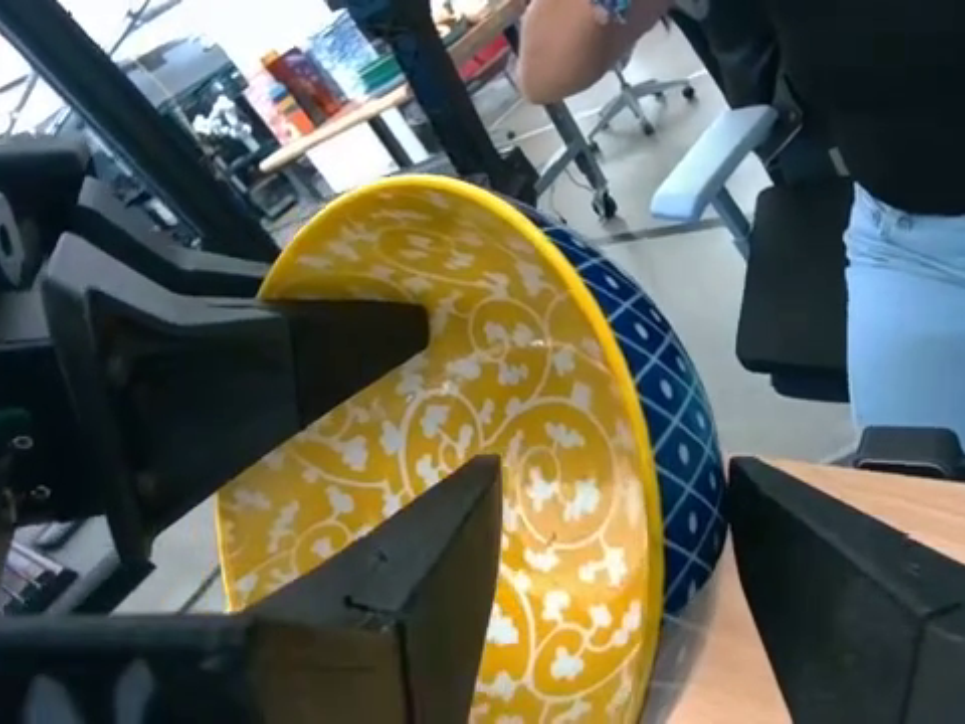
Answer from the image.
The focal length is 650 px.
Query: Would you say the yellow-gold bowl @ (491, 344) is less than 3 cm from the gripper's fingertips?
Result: no
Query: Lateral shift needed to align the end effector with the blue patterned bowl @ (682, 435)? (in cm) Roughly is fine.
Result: 1 right
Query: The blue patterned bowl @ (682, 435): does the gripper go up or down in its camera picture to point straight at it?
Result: up
